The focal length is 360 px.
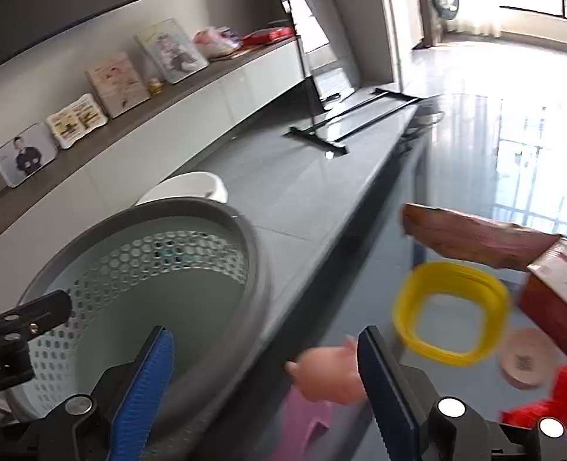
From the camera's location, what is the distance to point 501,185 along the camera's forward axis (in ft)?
1.049

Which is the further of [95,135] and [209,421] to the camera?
[95,135]

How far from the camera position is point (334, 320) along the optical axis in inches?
9.68

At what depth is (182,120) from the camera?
103.8 centimetres

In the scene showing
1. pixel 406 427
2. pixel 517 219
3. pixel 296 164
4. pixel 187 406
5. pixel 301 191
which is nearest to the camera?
pixel 406 427

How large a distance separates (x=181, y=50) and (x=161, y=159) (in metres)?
0.476

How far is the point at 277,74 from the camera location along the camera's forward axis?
133.0 cm

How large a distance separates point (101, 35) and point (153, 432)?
1265 mm

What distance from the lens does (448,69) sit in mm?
1948

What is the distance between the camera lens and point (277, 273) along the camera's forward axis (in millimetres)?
919

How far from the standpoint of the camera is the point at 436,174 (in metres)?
0.354

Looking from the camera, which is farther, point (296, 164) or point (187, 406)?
point (296, 164)

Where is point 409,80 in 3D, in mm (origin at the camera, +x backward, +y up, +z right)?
(-1862, 861, 723)

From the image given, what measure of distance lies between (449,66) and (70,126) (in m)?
2.146

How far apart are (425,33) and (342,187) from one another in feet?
6.669

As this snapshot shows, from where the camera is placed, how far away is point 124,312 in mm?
409

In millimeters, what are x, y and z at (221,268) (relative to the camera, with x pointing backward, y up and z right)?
(-386, -41, -67)

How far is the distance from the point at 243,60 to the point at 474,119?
97.6cm

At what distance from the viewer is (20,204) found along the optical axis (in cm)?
72.3

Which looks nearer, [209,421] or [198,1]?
[209,421]

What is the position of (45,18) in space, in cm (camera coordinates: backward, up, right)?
(-76.9, 65.0, -69.2)

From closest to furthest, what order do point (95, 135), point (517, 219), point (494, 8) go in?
1. point (517, 219)
2. point (95, 135)
3. point (494, 8)

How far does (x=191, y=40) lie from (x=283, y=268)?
0.958 m
